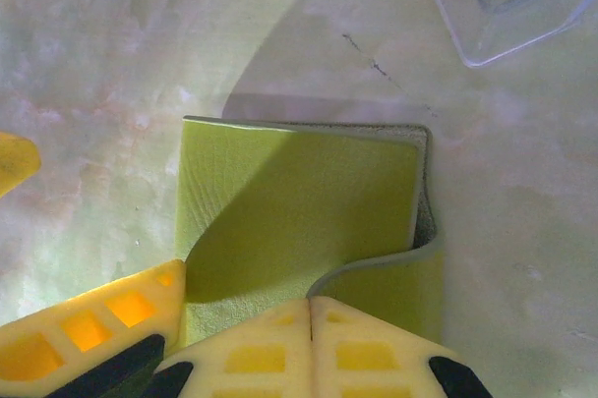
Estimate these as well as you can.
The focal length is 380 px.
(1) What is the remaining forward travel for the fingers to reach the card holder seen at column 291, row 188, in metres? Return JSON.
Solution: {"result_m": 0.022}
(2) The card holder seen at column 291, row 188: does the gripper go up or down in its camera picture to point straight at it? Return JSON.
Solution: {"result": "up"}
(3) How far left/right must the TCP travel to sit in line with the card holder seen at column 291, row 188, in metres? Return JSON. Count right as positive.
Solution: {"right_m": -0.005}
